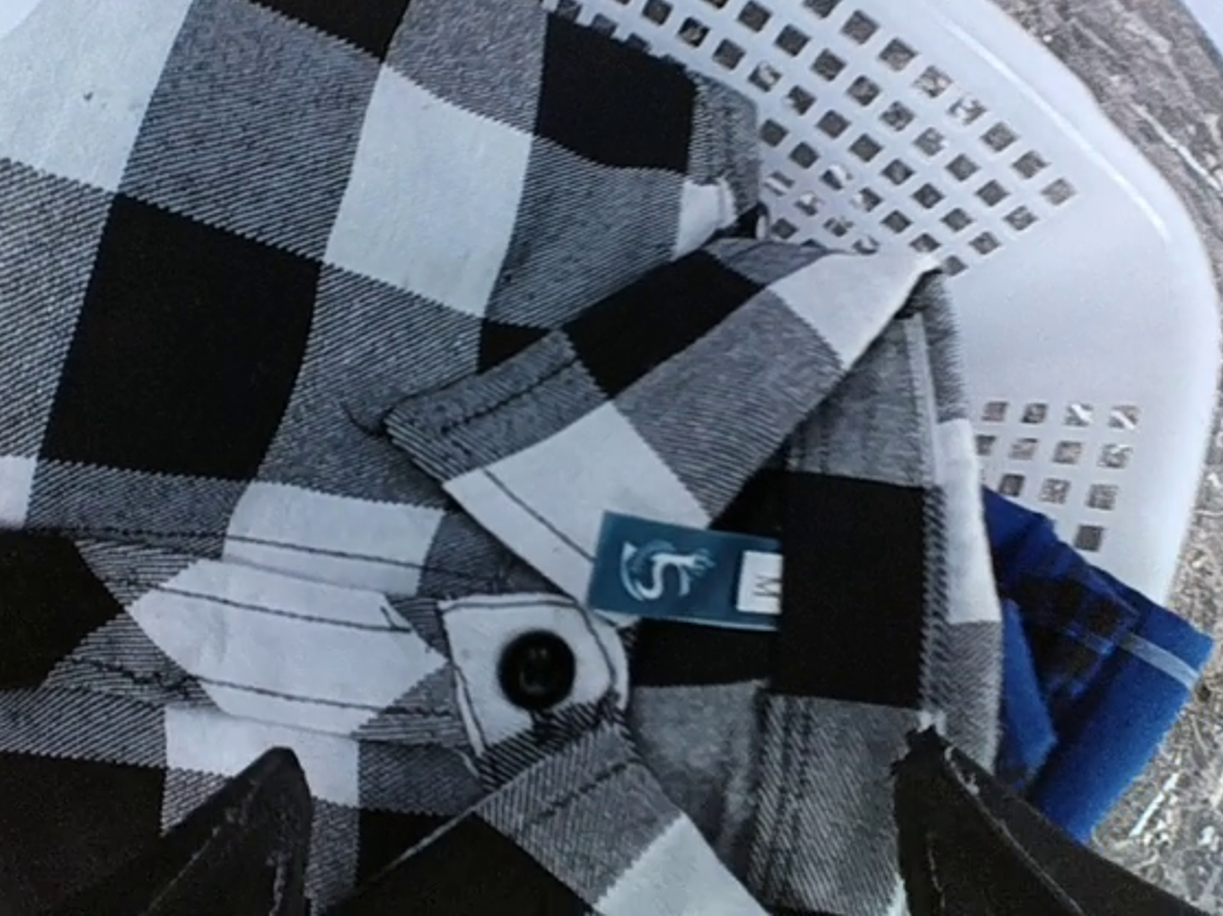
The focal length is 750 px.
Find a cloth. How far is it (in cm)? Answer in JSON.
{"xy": [323, 290], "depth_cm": 11.3}
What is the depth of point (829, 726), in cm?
11.3
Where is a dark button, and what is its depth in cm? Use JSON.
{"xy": [535, 662], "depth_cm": 11.2}
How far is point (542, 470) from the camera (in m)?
0.125
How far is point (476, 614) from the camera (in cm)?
11.3
